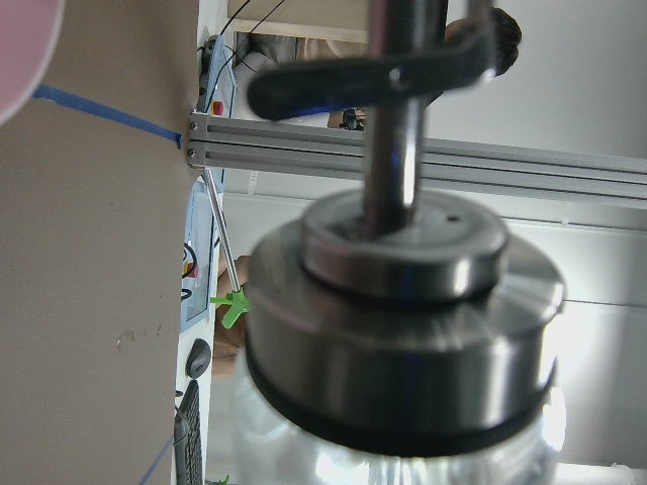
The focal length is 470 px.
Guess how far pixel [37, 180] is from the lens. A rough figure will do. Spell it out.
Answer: Two hundred ninety-two millimetres.
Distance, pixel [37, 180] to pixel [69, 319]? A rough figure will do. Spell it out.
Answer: One hundred ten millimetres.
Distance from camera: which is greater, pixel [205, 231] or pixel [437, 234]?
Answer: Pixel [205, 231].
